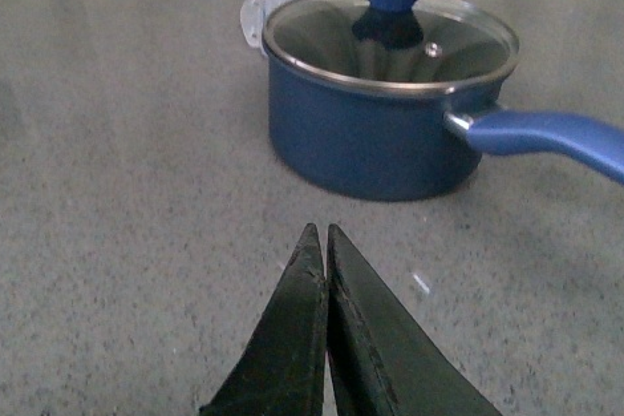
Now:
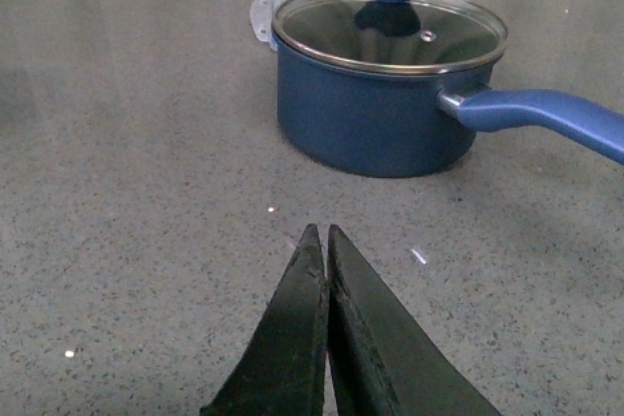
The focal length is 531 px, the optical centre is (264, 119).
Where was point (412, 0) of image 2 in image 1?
[414, 7]
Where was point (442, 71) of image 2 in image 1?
[450, 89]
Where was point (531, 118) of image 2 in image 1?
[546, 145]
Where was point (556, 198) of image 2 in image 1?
[571, 224]
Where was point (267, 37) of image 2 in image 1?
[258, 43]
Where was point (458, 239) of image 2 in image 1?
[467, 274]
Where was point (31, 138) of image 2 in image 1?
[2, 158]
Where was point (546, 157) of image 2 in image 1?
[558, 176]
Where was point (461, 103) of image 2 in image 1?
[470, 124]
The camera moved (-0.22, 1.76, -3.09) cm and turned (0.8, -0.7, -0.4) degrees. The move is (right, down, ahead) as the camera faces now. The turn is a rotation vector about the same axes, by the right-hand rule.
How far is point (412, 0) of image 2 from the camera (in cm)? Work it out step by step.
Same point in image 1: (414, 7)
Lens distortion: small
Corrected for the turn = (414, 7) rotated by (-0.8, 0.7, 0.4) degrees = (421, 15)
Disparity in y = 15 - 0 = 15 px
Pixels from centre = 15 - 119 = -104 px
Depth = (focal length * move down - pixels from centre * move ahead) / disparity = (531 * 1.76 - (-104) * (-3.09)) / 15 = (934.56 - 321.36) / 15 = 613.2 / 15 = 40.9 cm
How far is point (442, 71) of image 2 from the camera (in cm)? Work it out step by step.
Same point in image 1: (450, 89)
Lens distortion: small
Corrected for the turn = (450, 89) rotated by (-0.8, 0.7, 0.4) degrees = (457, 98)
Disparity in y = 98 - 71 = 27 px
Pixels from centre = 98 - 119 = -21 px
Depth = (focal length * move down - pixels from centre * move ahead) / disparity = (531 * 1.76 - (-21) * (-3.09)) / 27 = (934.56 - 64.89) / 27 = 869.67 / 27 = 32.2 cm
